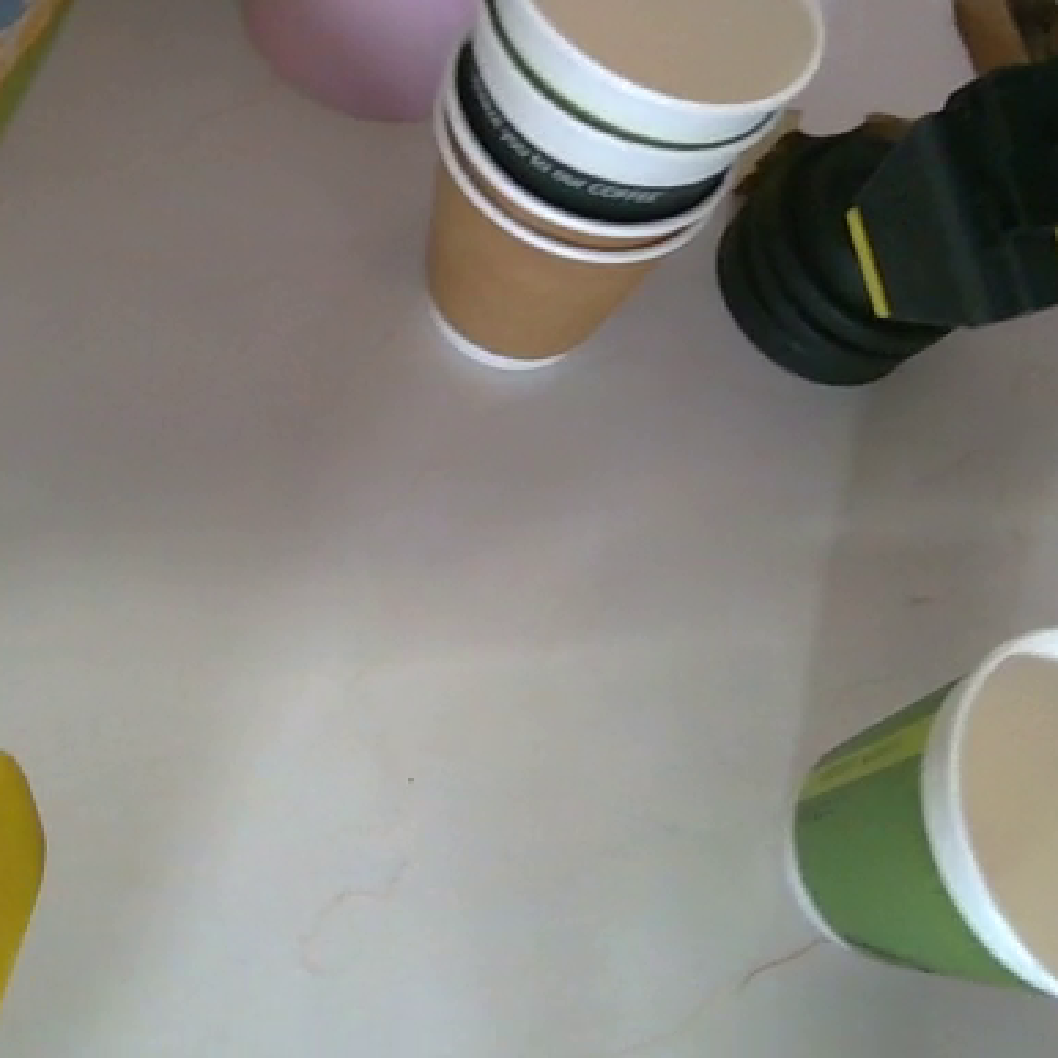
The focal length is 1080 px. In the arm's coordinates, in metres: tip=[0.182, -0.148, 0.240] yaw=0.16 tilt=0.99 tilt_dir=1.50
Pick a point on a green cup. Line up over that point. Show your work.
Green cup: pixel (955, 829)
Going straight down, the gripper lands at: (303, 932)
Offset right in the image ≈ 0.128 m
Offset up in the image ≈ 0.016 m
Image right, in the arm's axes = (cos(yaw), sin(yaw)) = (cos(0.16), sin(0.16)) = (0.987, 0.159)
Image up, in the arm's axes = (-sin(yaw), cos(yaw)) = (-0.159, 0.987)
Move = offset right × image right + offset up × image up = 0.128 × (0.987, 0.159) + 0.016 × (-0.159, 0.987) = (0.124, 0.036) m
Target = tip + move = (0.182, -0.148) + (0.124, 0.036) = (0.306, -0.112) m
Distance to move = √(0.124² + 0.036²) = 0.129 m
Already lined up (within 0.02 m)? 0.129 ≥ 0.02, so no
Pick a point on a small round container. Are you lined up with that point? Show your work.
Small round container: pixel (656, 6)
Going straight down, the gripper lands at: (303, 932)
Offset right in the image ≈ 0.049 m
Offset up in the image ≈ 0.198 m
Image right, in the arm's axes = (cos(yaw), sin(yaw)) = (cos(0.16), sin(0.16)) = (0.987, 0.159)
Image up, in the arm's axes = (-sin(yaw), cos(yaw)) = (-0.159, 0.987)
Move = offset right × image right + offset up × image up = 0.049 × (0.987, 0.159) + 0.198 × (-0.159, 0.987) = (0.017, 0.203) m
Target = tip + move = (0.182, -0.148) + (0.017, 0.203) = (0.199, 0.055) m
Distance to move = √(0.017² + 0.203²) = 0.204 m
Lined up (within 0.02 m)? 0.204 ≥ 0.02, so no
